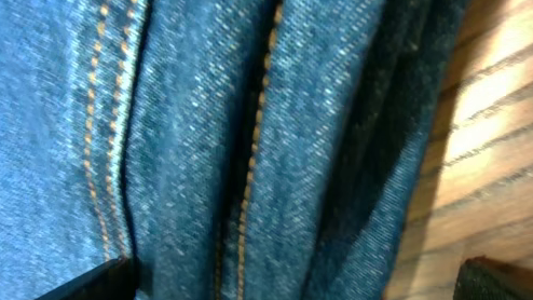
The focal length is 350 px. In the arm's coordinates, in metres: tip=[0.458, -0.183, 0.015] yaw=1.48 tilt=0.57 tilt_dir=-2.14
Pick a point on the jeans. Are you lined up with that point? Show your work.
Jeans: at (218, 186)
Going straight down, the gripper lands at: (294, 279)
Gap right in the picture ≈ -0.006 m
Gap up in the picture ≈ 0.031 m
Picture right, in the arm's axes = (cos(yaw), sin(yaw)) = (cos(1.48), sin(1.48)) = (0.091, 0.996)
Picture up, in the arm's axes = (-sin(yaw), cos(yaw)) = (-0.996, 0.091)
Move = gap right * picture right + gap up * picture up = -0.006 * (0.091, 0.996) + 0.031 * (-0.996, 0.091) = (-0.031, -0.003) m
Target = tip + move = (0.458, -0.183) + (-0.031, -0.003) = (0.427, -0.186) m
Distance to move = sqrt((-0.031)^2 + (-0.003)^2) = 0.031 m
Lined up (within 0.02 m)? 0.031 >= 0.02, so no
